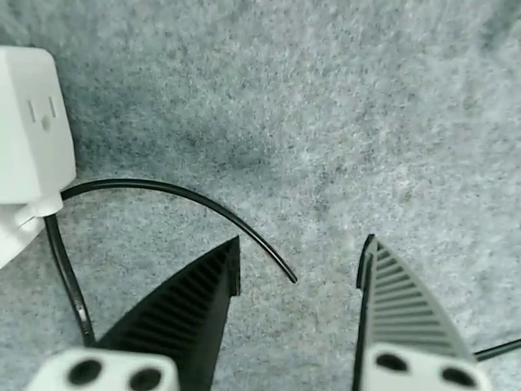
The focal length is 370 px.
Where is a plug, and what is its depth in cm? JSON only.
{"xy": [37, 148], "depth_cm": 11.7}
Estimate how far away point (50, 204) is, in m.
0.13
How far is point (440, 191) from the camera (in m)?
0.15
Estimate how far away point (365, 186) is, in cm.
15.2
